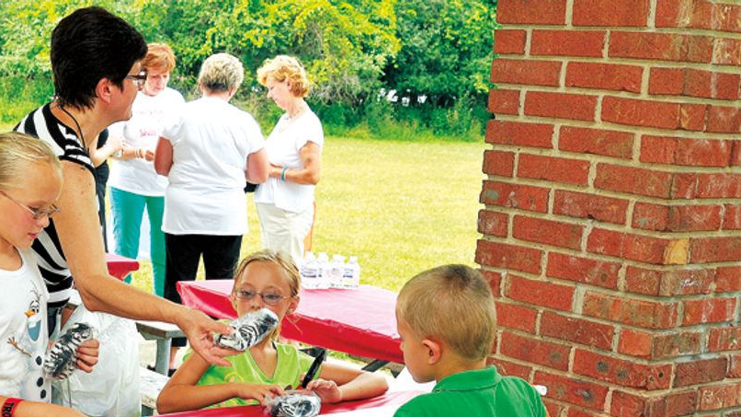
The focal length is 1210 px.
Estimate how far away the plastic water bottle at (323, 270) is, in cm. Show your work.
Edge pixels: (323, 252), (323, 288)
True size ≈ 17.4 cm
Size in pixels = 288 − 252 = 36 px
Depth = focal length × true size / size in pixels = 1210 × 17.4 / 36 = 584.8 cm
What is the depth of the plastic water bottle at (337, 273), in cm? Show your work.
Edge pixels: (338, 254), (337, 288)
True size ≈ 16.0 cm
Size in pixels = √((338 − 337)² + (288 − 254)²) = 34 px
Depth = focal length × true size / size in pixels = 1210 × 16.0 / 34 = 569.4 cm
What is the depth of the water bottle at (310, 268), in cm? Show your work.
Edge pixels: (309, 251), (309, 289)
True size ≈ 17.6 cm
Size in pixels = 289 − 251 = 38 px
Depth = focal length × true size / size in pixels = 1210 × 17.6 / 38 = 560.4 cm
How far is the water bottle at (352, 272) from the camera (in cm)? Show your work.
Edge pixels: (352, 256), (350, 288)
True size ≈ 15.5 cm
Size in pixels = √((352 − 350)² + (288 − 256)²) = 32 px
Depth = focal length × true size / size in pixels = 1210 × 15.5 / 32 = 586.1 cm
